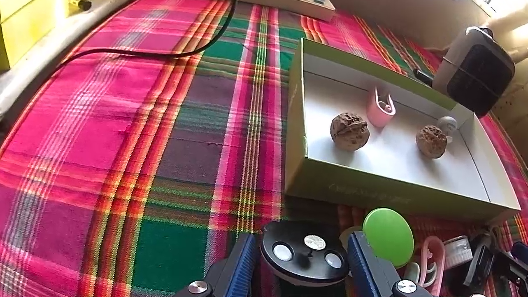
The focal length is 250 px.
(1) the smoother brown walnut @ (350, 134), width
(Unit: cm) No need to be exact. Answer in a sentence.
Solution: For the smoother brown walnut @ (350, 134), the width is 3cm.
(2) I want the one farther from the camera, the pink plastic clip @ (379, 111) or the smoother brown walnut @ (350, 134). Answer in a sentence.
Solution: Measured from the camera, the farther of the pink plastic clip @ (379, 111) and the smoother brown walnut @ (350, 134) is the pink plastic clip.
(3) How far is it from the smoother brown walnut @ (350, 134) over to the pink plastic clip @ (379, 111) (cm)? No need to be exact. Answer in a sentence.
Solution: distance from the smoother brown walnut @ (350, 134) to the pink plastic clip @ (379, 111) is roughly 6cm
